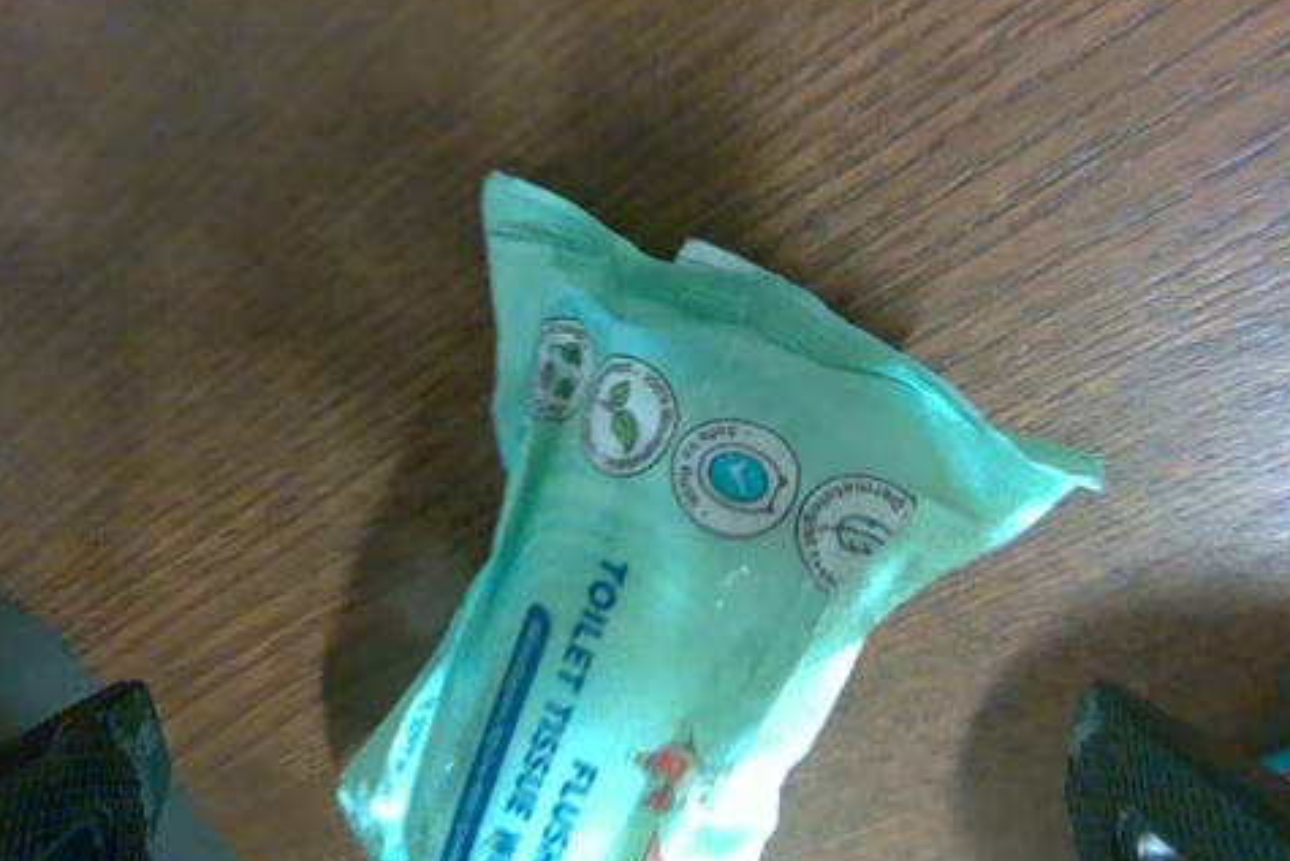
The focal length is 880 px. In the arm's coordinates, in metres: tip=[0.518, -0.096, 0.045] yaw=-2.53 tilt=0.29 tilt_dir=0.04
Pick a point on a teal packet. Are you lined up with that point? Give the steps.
Teal packet: at (764, 476)
Going straight down, the gripper lands at: (647, 656)
Error right in the image ≈ 0.014 m
Error up in the image ≈ 0.025 m
Image right, in the arm's axes = (cos(yaw), sin(yaw)) = (cos(-2.53), sin(-2.53)) = (-0.819, -0.574)
Image up, in the arm's axes = (-sin(yaw), cos(yaw)) = (0.574, -0.819)
Move = error right × image right + error up × image up = 0.014 × (-0.819, -0.574) + 0.025 × (0.574, -0.819) = (0.003, -0.029) m
Target = tip + move = (0.518, -0.096) + (0.003, -0.029) = (0.521, -0.125) m
Length of the move = √(0.003² + (-0.029)²) = 0.029 m
Lined up (within 0.02 m)? 0.029 ≥ 0.02, so no
